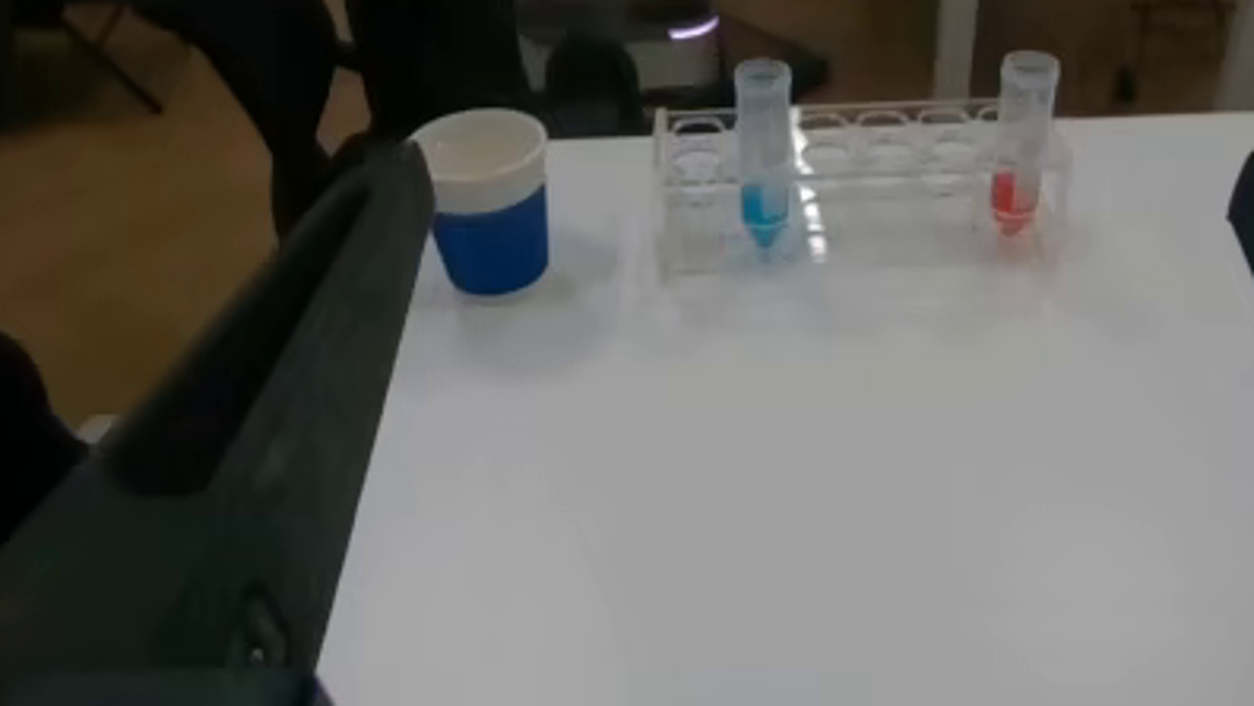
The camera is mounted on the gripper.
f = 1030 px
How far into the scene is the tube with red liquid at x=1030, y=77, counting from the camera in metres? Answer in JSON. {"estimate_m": 0.545}
